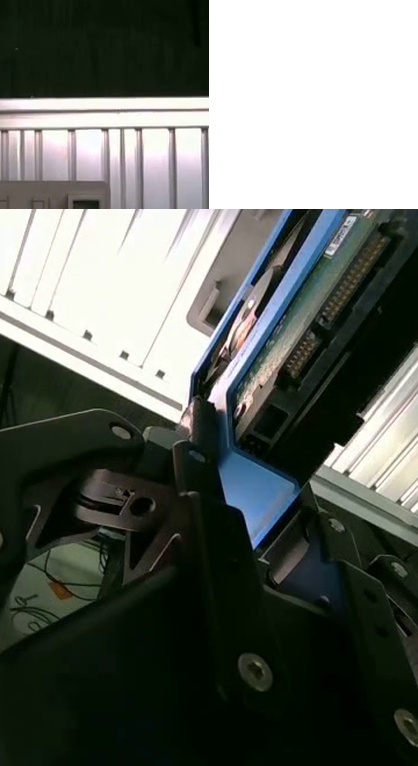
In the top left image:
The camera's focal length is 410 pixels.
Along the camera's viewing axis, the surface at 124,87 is 131 cm out.
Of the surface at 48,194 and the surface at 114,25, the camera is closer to the surface at 48,194.
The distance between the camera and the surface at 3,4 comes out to 132 cm.
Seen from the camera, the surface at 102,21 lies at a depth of 134 cm.
